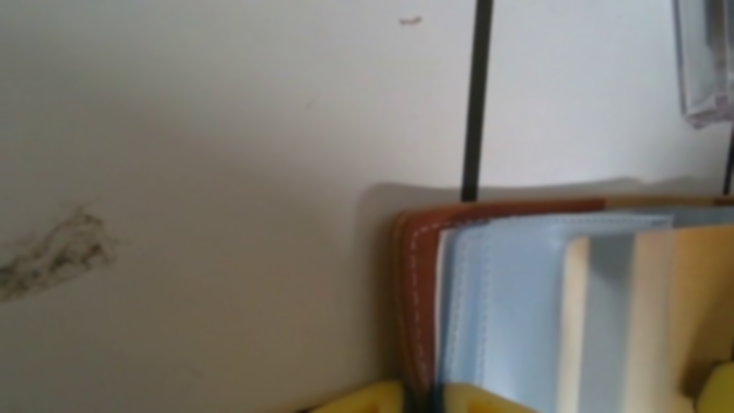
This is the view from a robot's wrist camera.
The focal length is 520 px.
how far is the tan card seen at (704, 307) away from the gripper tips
about 7.7 centimetres

